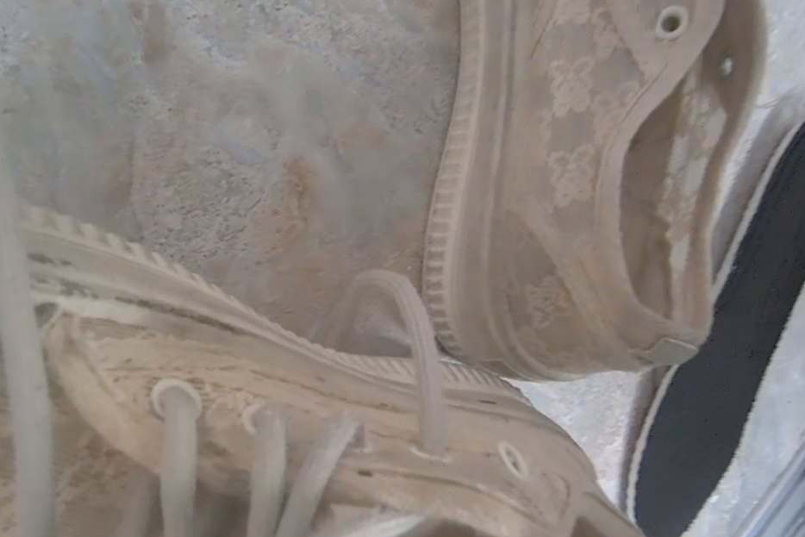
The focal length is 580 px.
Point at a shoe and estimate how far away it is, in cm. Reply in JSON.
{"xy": [612, 15], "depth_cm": 16.1}
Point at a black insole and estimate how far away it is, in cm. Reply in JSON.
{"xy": [703, 409], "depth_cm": 30.9}
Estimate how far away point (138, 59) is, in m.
0.173
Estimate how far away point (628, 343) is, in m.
0.172
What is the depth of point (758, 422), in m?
0.342
